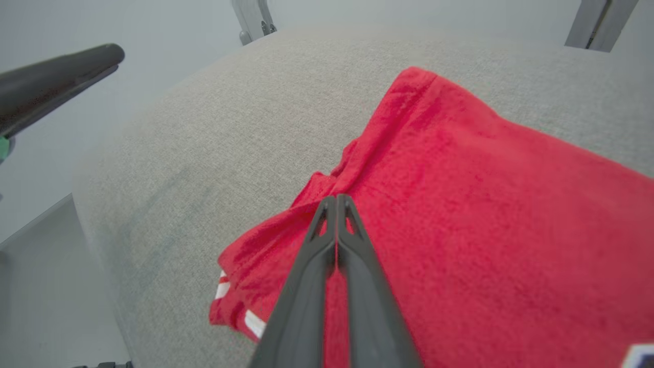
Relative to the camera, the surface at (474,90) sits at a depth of 21.7 centimetres.
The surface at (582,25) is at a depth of 43.4 centimetres.
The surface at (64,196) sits 77.1 centimetres from the camera.
